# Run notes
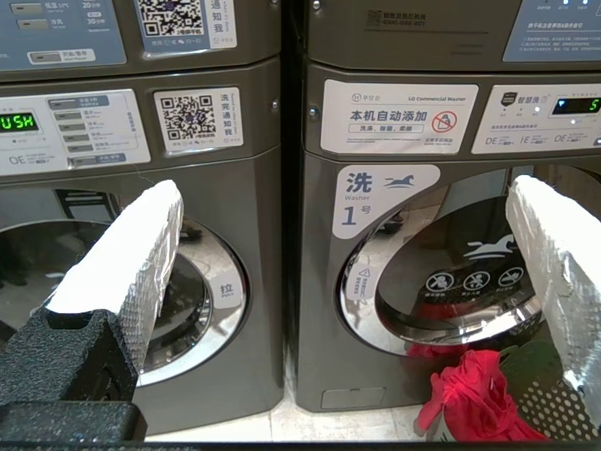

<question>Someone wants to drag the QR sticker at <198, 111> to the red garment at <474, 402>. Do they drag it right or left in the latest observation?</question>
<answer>Right.</answer>
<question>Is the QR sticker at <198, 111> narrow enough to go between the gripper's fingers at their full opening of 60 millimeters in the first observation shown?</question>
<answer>No.</answer>
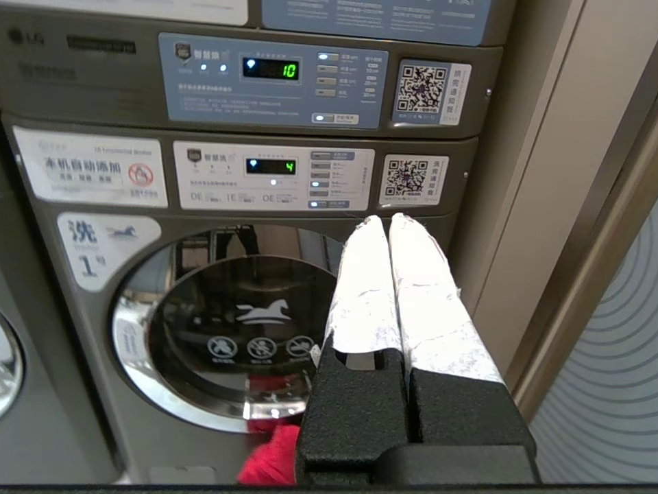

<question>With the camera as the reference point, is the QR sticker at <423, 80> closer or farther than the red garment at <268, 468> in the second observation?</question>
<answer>Closer.</answer>
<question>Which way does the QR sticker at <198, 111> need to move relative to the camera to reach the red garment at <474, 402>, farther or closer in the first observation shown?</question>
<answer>Farther.</answer>
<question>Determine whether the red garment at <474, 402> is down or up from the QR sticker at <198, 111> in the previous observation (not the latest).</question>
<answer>Down.</answer>
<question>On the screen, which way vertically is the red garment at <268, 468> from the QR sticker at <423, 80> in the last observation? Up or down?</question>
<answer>Down.</answer>
